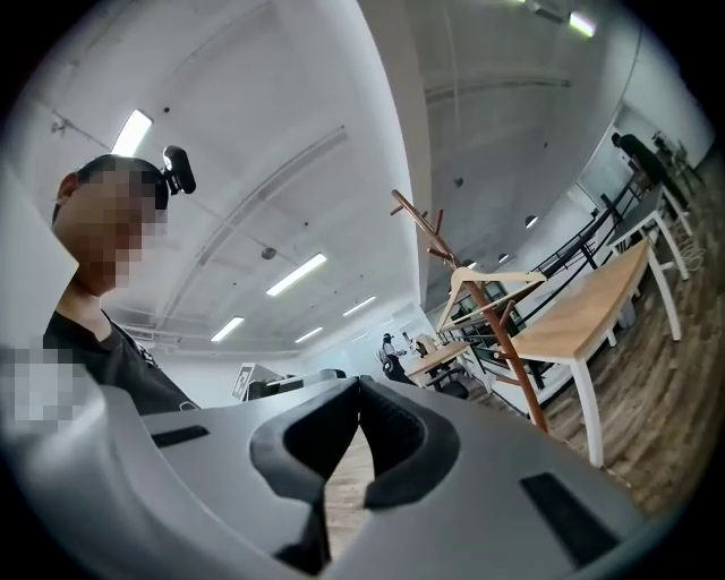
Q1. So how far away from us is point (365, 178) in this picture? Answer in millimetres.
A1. About 2453 mm

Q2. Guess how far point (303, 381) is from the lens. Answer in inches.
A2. About 7.3 in

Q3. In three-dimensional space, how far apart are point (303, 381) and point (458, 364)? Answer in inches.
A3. About 165.3 in

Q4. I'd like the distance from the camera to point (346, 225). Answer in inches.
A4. About 126.1 in

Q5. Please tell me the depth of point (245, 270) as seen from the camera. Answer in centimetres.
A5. About 296.3 cm

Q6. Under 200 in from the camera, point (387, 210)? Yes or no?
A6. Yes

